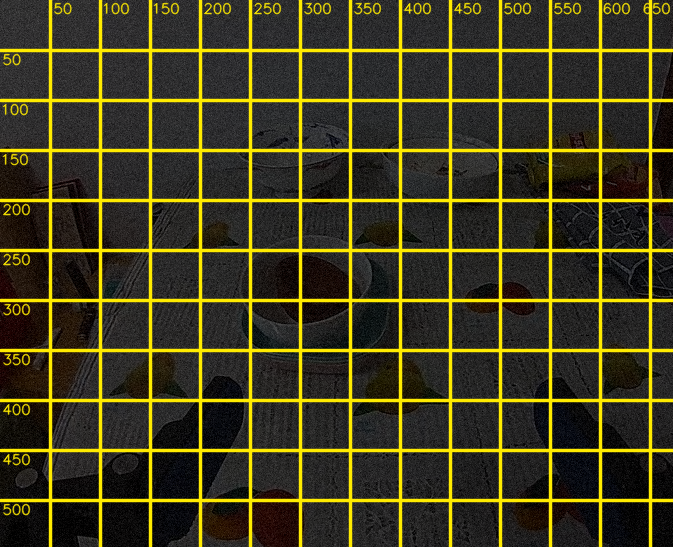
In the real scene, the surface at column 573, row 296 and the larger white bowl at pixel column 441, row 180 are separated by 237 mm, point to point.
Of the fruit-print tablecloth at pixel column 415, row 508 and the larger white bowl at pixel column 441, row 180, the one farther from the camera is the larger white bowl.
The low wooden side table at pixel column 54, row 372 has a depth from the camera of 573 mm.
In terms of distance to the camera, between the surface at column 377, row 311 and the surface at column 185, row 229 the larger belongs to the surface at column 185, row 229.
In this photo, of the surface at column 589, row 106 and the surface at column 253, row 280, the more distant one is the surface at column 589, row 106.
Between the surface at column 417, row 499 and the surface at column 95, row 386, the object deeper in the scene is the surface at column 95, row 386.
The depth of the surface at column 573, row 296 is 421 mm.
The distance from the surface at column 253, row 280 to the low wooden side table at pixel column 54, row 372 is 517 mm.
